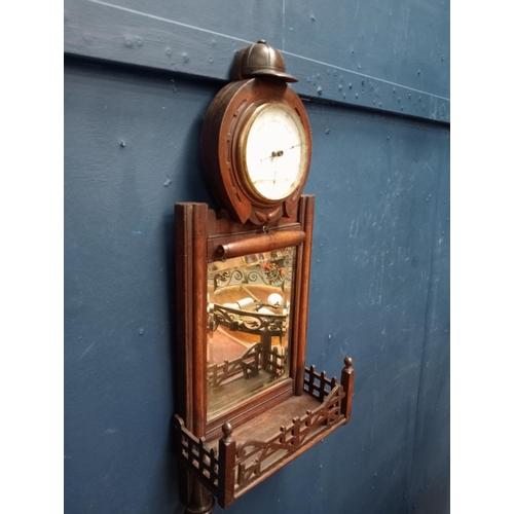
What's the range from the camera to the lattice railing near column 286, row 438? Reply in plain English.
Close to 93.8 cm.
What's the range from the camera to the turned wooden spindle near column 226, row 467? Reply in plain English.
Close to 83.7 cm.
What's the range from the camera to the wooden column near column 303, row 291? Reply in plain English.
Close to 100.6 cm.
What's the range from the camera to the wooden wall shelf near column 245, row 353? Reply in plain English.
Close to 96.4 cm.
